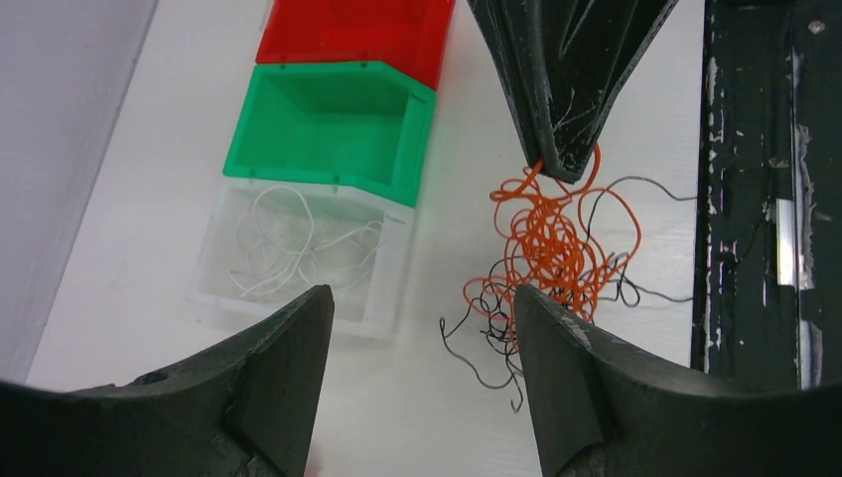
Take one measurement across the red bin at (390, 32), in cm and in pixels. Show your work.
Actual span ≈ 18.1 cm
Edge pixels: (270, 18), (443, 44)
Span in pixels = sqrt((443 - 270)^2 + (44 - 18)^2) = 175 px
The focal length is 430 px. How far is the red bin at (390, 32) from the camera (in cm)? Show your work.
Distance = focal length * actual span / span in pixels = 430 * 18.1 / 175 = 44.5 cm
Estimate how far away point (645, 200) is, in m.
0.37
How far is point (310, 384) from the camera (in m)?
0.12
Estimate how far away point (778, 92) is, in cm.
36.1
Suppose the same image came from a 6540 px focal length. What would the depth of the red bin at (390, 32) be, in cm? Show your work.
Distance = focal length * actual span / span in pixels = 6540 * 18.1 / 175 = 676.4 cm
